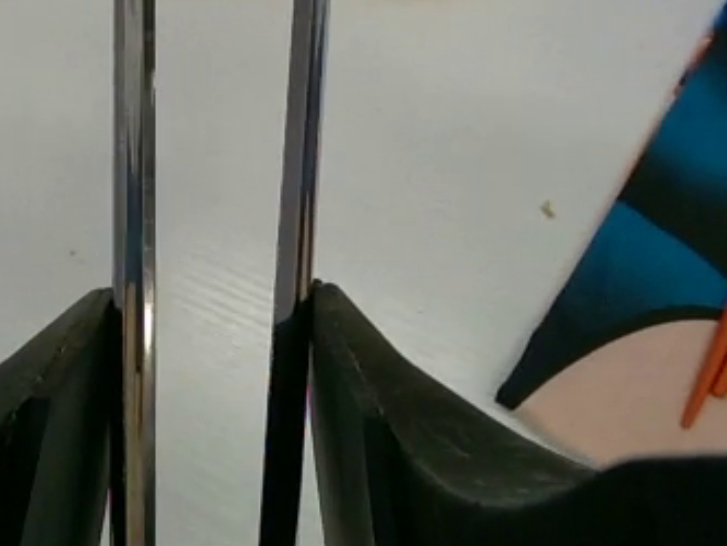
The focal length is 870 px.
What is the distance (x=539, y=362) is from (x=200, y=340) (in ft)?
0.453

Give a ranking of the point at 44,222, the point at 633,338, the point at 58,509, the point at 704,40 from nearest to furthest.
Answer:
1. the point at 58,509
2. the point at 633,338
3. the point at 704,40
4. the point at 44,222

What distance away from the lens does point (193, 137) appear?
15.68 inches

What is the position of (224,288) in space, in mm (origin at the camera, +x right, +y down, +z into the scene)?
(-61, 7, 374)

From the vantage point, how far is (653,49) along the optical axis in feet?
1.214

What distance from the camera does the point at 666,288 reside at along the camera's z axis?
33.8 centimetres

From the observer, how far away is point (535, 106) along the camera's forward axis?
14.64 inches

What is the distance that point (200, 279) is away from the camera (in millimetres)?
377

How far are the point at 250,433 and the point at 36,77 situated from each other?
21.8 cm

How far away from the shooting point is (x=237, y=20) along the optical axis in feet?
1.354

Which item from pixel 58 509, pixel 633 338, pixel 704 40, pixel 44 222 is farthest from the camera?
pixel 44 222

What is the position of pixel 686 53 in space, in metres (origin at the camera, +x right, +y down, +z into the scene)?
(0.131, -0.090, 0.367)

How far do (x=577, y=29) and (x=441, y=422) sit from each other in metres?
0.322

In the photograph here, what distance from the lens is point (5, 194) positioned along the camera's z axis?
409mm

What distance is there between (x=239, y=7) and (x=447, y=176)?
0.453ft

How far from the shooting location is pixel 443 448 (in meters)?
0.084

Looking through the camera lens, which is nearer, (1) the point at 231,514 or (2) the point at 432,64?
(1) the point at 231,514

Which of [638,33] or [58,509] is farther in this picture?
[638,33]

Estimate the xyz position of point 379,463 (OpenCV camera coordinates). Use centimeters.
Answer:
(0.1, 1.7, 8.0)

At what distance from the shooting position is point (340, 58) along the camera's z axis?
39.6 centimetres

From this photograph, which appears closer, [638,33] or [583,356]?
[583,356]

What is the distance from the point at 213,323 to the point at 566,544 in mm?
337

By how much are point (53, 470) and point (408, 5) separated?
0.342 m
